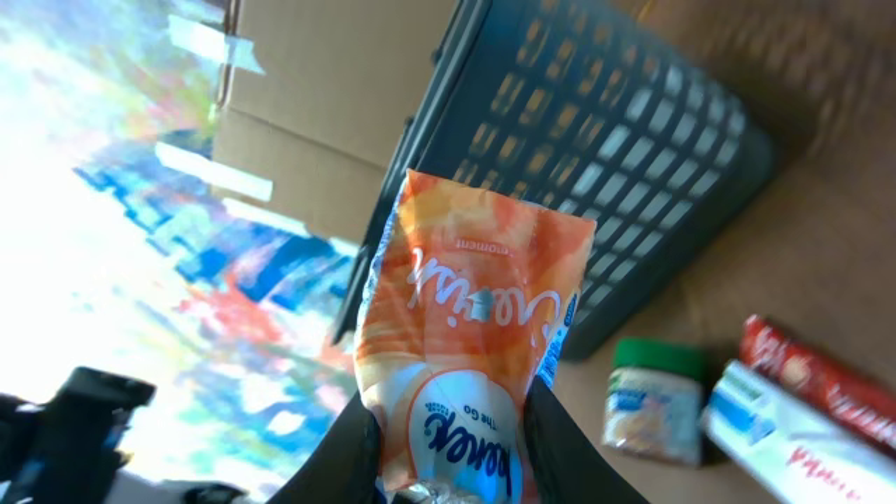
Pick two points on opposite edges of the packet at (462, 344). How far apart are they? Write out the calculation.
True span ≈ 4.1 cm
Edge pixels: (358, 322), (554, 364)
Apparent span = sqrt((554 - 358)^2 + (364 - 322)^2) = 200 px
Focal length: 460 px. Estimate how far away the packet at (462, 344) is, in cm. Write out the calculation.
Distance = focal length * true span / apparent span = 460 * 4.1 / 200 = 9.4 cm
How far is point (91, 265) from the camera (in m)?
1.10
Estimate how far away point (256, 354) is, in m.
1.27
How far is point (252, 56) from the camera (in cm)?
77.4
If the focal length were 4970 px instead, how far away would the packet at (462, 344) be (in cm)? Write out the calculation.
Distance = focal length * true span / apparent span = 4970 * 4.1 / 200 = 101.9 cm
